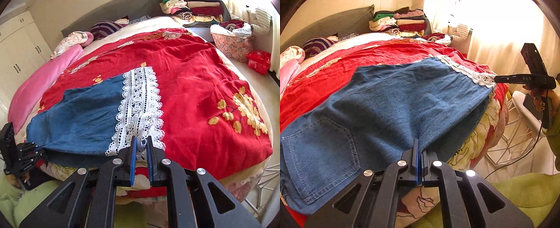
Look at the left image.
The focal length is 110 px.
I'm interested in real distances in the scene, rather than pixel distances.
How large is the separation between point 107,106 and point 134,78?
8.3 centimetres

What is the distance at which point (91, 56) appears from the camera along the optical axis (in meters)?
0.635

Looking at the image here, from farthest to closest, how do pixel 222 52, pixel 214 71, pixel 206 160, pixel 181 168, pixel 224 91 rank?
1. pixel 222 52
2. pixel 214 71
3. pixel 224 91
4. pixel 206 160
5. pixel 181 168

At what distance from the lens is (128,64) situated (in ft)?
1.153

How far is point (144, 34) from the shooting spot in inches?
21.54

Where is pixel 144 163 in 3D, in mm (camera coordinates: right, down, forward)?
(7, 69, 148)

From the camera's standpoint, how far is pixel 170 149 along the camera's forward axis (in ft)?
0.479

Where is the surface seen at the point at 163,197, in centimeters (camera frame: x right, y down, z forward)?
(3.7, 13.4, 14.5)

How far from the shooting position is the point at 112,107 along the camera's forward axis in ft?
0.724

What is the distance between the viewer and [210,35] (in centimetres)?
103.0

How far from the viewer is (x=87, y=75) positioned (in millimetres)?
416

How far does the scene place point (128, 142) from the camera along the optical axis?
0.486 feet

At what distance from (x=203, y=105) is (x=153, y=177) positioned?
15.7 centimetres

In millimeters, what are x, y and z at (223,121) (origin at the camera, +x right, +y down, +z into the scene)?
(117, 11, 126)

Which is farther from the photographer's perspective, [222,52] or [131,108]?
[222,52]

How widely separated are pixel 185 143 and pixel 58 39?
318.8cm

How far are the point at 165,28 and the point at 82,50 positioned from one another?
93.2 centimetres

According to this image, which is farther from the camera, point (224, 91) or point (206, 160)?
point (224, 91)

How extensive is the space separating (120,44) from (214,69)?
545 millimetres

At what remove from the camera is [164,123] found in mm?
184

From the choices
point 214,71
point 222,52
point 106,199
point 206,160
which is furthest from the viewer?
point 222,52

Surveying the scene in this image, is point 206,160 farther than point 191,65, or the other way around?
point 191,65

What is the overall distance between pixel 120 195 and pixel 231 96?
250 mm
